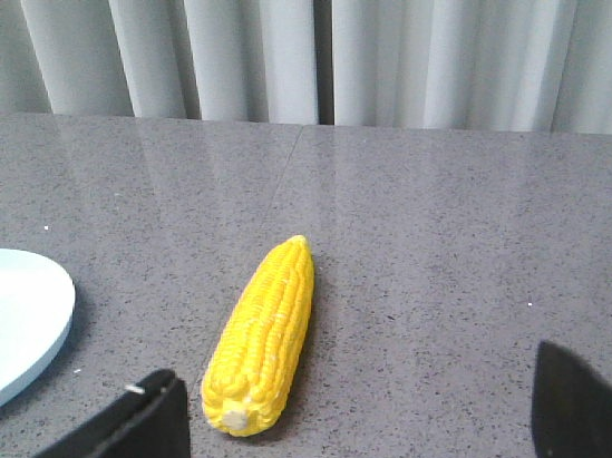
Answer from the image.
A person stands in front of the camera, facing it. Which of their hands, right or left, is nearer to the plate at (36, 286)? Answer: Right
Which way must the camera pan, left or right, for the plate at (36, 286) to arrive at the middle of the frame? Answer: Left
